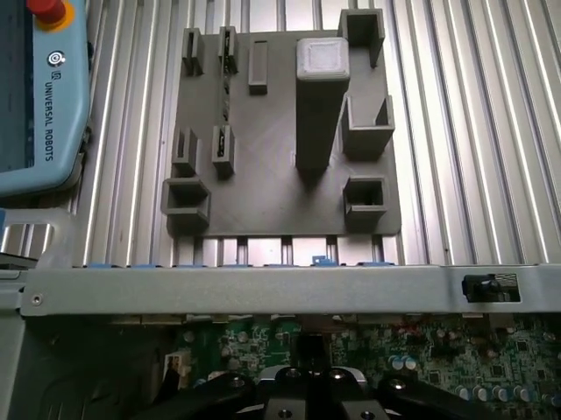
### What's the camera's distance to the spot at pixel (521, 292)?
12.1 cm

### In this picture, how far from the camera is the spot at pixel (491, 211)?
30.6 cm

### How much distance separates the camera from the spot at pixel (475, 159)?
32.0 cm

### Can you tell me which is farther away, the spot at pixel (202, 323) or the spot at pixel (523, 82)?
the spot at pixel (523, 82)

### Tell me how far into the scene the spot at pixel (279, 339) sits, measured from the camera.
26.2 cm

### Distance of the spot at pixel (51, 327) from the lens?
14.1 cm

